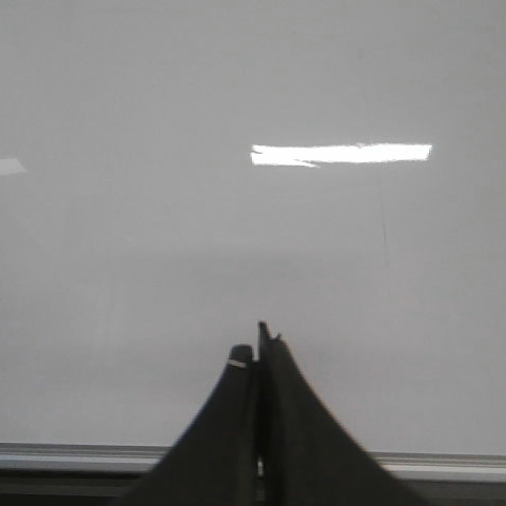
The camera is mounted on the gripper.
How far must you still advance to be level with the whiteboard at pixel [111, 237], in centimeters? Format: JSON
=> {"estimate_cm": 24.1}
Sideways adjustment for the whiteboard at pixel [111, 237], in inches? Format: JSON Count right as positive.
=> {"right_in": -4.1}
